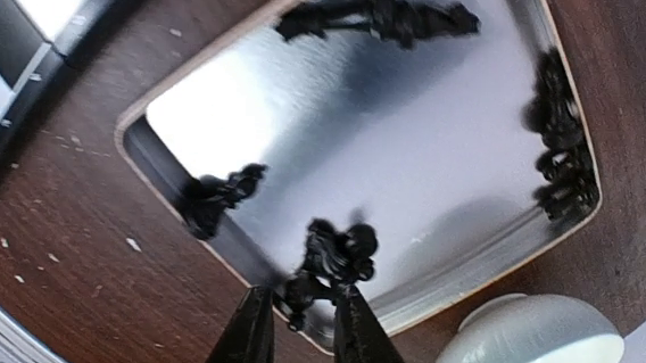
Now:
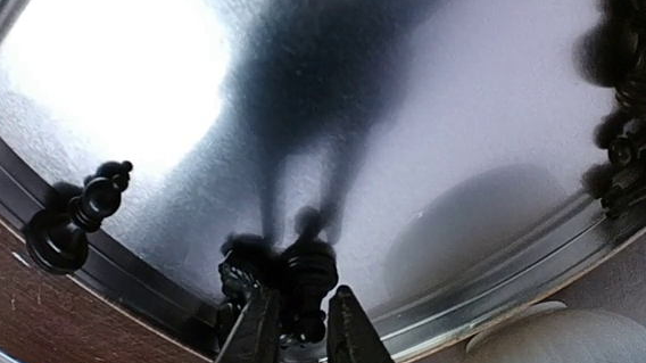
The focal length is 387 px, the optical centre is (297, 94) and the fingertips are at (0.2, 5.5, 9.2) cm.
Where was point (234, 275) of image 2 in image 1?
[317, 241]
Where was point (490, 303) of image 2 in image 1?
[474, 279]
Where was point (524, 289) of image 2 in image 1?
[497, 269]
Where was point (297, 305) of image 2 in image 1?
[355, 260]
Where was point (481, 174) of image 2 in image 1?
[468, 197]
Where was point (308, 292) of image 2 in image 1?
[361, 255]
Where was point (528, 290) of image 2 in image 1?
[499, 269]
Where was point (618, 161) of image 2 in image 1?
[549, 179]
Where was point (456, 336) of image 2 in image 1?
[452, 301]
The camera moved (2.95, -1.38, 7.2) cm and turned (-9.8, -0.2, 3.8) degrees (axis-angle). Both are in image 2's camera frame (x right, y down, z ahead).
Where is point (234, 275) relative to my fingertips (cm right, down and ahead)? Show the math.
Match in image 1: (317, 241)
Lens distortion: large, but it mostly cancels out here
Without the rotation = (317, 241) rotated by (9.8, 0.2, -3.8) degrees = (324, 168)
Shift in y = 168 - 275 = -107 px
Pixels from centre = 168 - 94 = 74 px
Depth = (focal length · move down - pixels from centre · move ahead) / shift = (387 · (-1.38) - 74 · 7.2) / (-107) = (-534.06 - 532.8) / (-107) = -1066.86 / (-107) = 10.0 cm
Right of the camera ≈ -1.8 cm
Down from the camera ≈ 5.1 cm
Offset = (right, down, depth) - fingertips = (-1.8, 5.1, 10.0) - (0.2, 5.5, 9.2) = (-2.0, -0.4, 0.8) cm
Would the fingertips close on that exact spot? maybe
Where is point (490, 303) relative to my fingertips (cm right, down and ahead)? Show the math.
Match in image 1: (474, 279)
Lens distortion: large, but it mostly cancels out here
Without the rotation = (474, 279) rotated by (9.8, 0.2, -3.8) degrees = (474, 192)
Shift in y = 192 - 303 = -111 px
Pixels from centre = 192 - 94 = 98 px
Depth = (focal length · move down - pixels from centre · move ahead) / shift = (387 · (-1.38) - 98 · 7.2) / (-111) = (-534.06 - 705.6) / (-111) = -1239.66 / (-111) = 11.2 cm
Right of the camera ≈ 6.9 cm
Down from the camera ≈ 7.4 cm
Offset = (right, down, depth) - fingertips = (6.9, 7.4, 11.2) - (0.2, 5.5, 9.2) = (6.7, 1.9, 2.0) cm
Would the fingertips close on that exact spot? no
